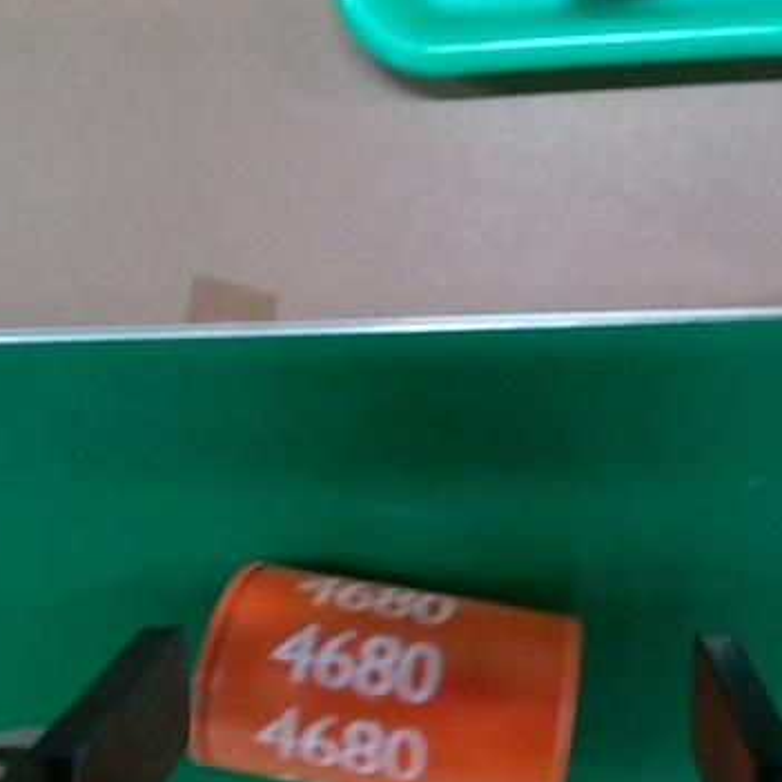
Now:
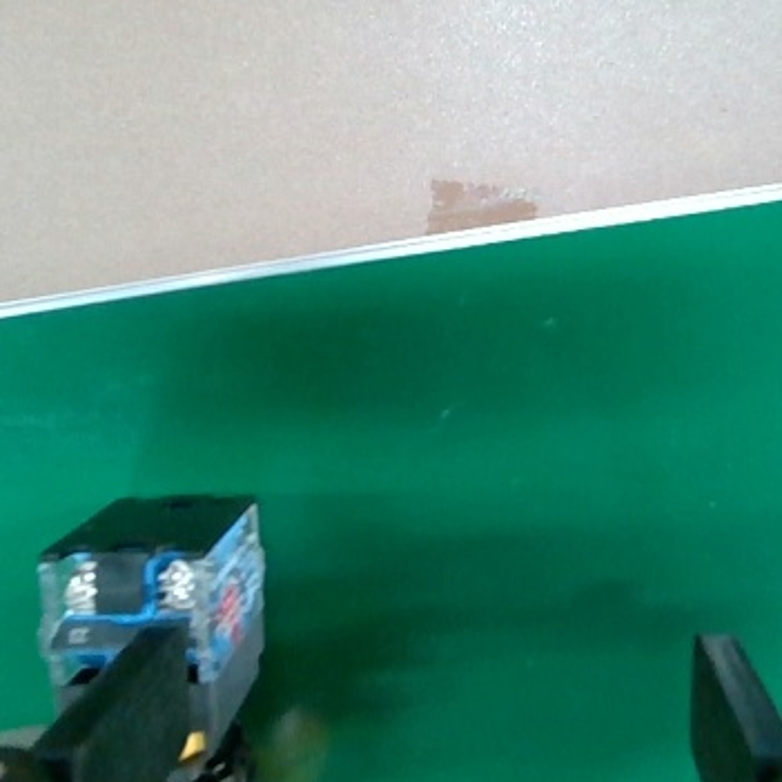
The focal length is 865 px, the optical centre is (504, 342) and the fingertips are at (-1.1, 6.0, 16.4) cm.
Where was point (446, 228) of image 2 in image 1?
[203, 317]
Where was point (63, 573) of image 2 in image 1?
out of view
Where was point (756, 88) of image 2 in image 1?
[464, 231]
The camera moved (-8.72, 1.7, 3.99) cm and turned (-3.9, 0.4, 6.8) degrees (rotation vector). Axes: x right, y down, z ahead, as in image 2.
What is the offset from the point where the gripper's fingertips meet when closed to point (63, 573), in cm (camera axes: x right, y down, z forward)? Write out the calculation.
Match in image 1: out of view, so can't triangulate
Estimated depth ~ 14.5 cm
Right of the camera = (x - centre x) * depth / focal length = (63 - 504) * 14.5 / 865 = -7.4 cm
Down from the camera = (y - centre y) * depth / focal length = (573 - 342) * 14.5 / 865 = 3.9 cm
Offset = (right, down, depth) - fingertips = (-7.4, 3.9, 14.5) - (-1.1, 6.0, 16.4) = (-6.3, -2.1, -1.9) cm
Between the fingers? no
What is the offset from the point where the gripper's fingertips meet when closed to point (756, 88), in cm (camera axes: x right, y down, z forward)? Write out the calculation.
Match in image 1: (464, 231)
Lens distortion: small
Corrected for the turn = (464, 231) rotated by (3.9, -0.4, -6.8) degrees = (441, 177)
Disparity in x = 441 - 756 = -315 px
Pixels from centre = 441 - 504 = -63 px
Depth = (focal length * move right - pixels from centre * move ahead) / disparity = (865 * (-8.72) - (-63) * 3.99) / (-315) = (-7542.8 - (-251.37)) / (-315) = -7291.43 / (-315) = 23.1 cm
Right of the camera = (x - centre x) * depth / focal length = (756 - 504) * 23.1 / 865 = 6.7 cm
Down from the camera = (y - centre y) * depth / focal length = (88 - 342) * 23.1 / 865 = -6.8 cm
Offset = (right, down, depth) - fingertips = (6.7, -6.8, 23.1) - (-1.1, 6.0, 16.4) = (7.8, -12.8, 6.7) cm
Between the fingers? no
